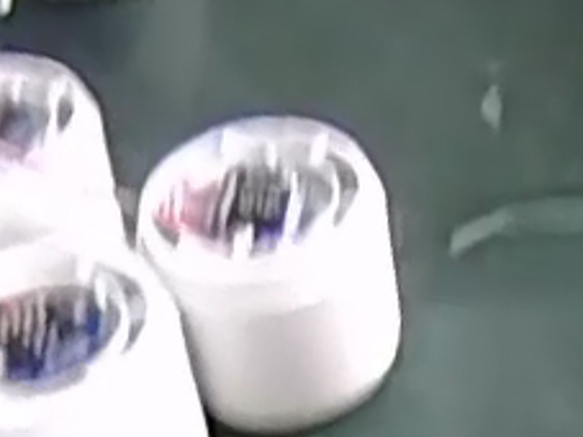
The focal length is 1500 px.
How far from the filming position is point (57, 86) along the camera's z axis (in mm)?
398

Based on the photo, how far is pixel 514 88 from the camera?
0.447 meters

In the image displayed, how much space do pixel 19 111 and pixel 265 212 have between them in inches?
3.30

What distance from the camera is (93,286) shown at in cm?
33.6

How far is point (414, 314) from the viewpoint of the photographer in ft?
1.244

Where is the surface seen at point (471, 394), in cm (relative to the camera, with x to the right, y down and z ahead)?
(4.3, 4.2, 36.0)

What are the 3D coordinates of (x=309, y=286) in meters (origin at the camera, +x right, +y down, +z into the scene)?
(0.004, 0.015, 0.329)

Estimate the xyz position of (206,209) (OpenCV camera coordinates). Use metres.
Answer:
(-0.020, -0.002, 0.356)

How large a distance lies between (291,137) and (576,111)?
11.0 centimetres

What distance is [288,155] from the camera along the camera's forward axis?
14.21 inches

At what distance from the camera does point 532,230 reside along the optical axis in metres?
0.401

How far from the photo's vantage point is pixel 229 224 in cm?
34.7

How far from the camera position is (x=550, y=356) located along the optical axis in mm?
365

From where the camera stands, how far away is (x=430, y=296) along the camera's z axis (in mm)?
384

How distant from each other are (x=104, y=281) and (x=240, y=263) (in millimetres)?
31
